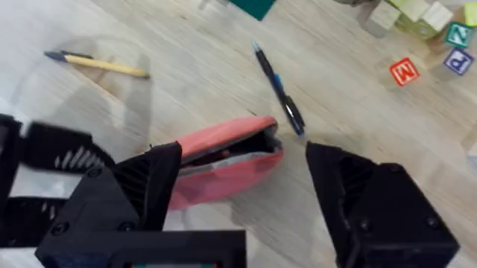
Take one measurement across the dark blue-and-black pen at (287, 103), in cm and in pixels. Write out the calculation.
Physical size ≈ 13.7 cm
Endpoints: (257, 45), (304, 135)
Size in the image = √((304 − 257)² + (135 − 45)²) = 102 px
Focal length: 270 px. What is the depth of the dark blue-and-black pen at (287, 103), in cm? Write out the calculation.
Depth = focal length × physical size ÷ size in the image = 270 × 13.7 ÷ 102 = 36.3 cm
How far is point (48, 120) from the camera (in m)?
0.377
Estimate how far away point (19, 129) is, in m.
0.231
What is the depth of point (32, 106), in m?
0.379
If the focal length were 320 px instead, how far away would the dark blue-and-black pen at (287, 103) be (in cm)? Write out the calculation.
Depth = focal length × physical size ÷ size in the image = 320 × 13.7 ÷ 102 = 43.0 cm
